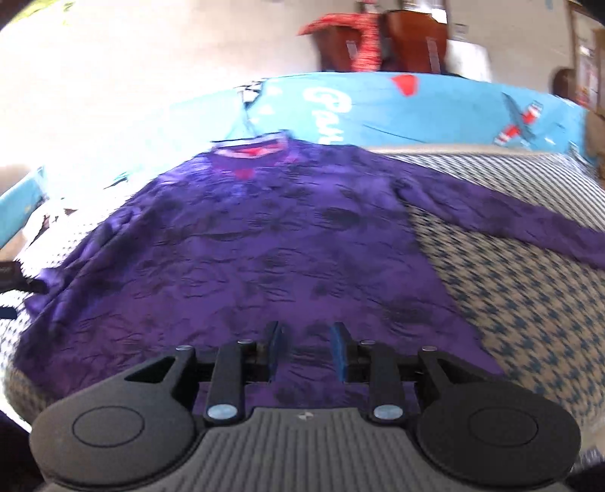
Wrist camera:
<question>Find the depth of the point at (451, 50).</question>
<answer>108.6 cm</answer>
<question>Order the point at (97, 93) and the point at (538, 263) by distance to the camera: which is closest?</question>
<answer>The point at (538, 263)</answer>
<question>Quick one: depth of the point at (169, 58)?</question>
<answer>85.6 cm</answer>
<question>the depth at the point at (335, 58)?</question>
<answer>124.1 cm</answer>
